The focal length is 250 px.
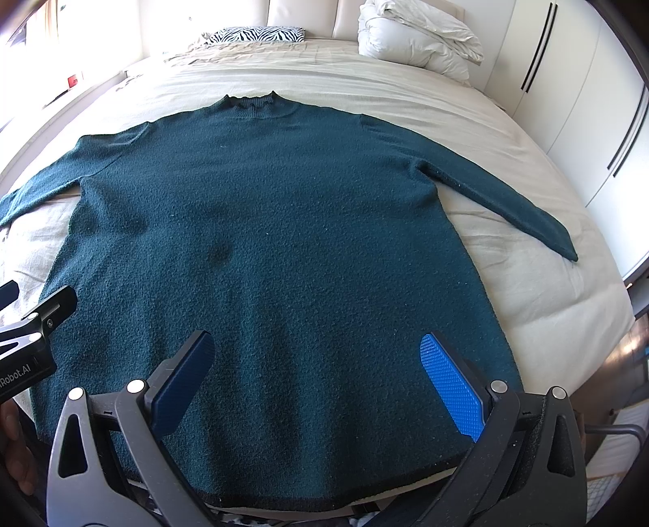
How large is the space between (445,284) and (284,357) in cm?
16.1

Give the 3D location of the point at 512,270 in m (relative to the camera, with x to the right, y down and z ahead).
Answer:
(0.244, 0.011, 0.245)

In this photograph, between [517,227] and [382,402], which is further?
[517,227]

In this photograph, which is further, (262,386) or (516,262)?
(516,262)

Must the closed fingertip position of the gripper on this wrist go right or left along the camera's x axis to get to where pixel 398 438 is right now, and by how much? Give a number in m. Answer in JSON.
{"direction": "right", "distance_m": 0.058}

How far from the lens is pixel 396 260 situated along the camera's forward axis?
0.23 meters

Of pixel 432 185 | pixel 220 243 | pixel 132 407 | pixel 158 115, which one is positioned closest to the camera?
pixel 132 407

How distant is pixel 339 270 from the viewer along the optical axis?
0.22 metres

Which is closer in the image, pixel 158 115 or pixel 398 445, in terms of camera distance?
pixel 398 445

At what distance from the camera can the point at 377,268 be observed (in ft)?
0.74

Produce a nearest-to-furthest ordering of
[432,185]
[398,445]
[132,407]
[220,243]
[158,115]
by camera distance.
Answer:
1. [132,407]
2. [398,445]
3. [220,243]
4. [432,185]
5. [158,115]

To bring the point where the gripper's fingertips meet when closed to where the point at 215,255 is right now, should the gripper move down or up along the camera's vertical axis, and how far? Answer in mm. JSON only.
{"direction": "up", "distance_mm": 42}

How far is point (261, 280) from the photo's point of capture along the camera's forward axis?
20.8 centimetres

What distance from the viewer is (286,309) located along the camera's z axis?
0.642 ft

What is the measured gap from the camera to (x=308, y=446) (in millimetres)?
136

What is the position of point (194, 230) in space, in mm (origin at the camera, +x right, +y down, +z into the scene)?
(-124, -31, 230)

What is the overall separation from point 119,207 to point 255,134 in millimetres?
223

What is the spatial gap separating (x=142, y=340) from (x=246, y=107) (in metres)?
0.41

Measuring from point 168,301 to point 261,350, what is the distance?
0.299ft

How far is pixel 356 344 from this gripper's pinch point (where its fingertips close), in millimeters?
67

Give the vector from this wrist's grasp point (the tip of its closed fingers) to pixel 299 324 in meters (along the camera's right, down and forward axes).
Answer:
(-0.015, 0.012, 0.060)

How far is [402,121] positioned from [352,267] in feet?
1.24

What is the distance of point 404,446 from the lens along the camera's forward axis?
0.14 meters

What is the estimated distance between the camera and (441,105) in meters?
0.55

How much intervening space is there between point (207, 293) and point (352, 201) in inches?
7.02

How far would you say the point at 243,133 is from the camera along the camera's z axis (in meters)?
0.34

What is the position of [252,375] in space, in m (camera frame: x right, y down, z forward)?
(-0.046, 0.081, 0.163)
